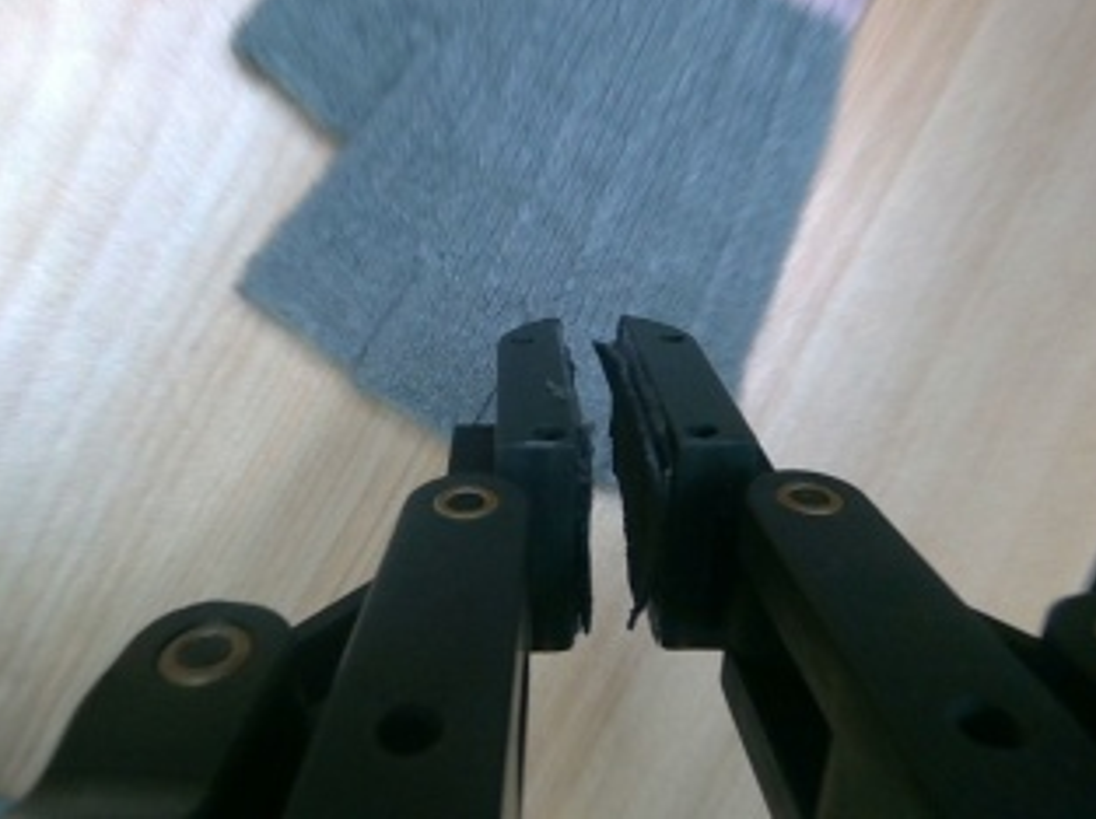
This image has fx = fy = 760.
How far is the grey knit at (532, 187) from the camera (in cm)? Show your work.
Physical size ≈ 8.5 cm
Endpoints: (350, 136), (782, 258)
Size in pixels = √((782 - 350)² + (258 - 136)²) = 449 px
Depth = focal length · physical size / size in pixels = 760 · 8.5 / 449 = 14.4 cm
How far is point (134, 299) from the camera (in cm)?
13.4
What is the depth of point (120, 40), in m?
0.135
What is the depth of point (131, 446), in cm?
13.4
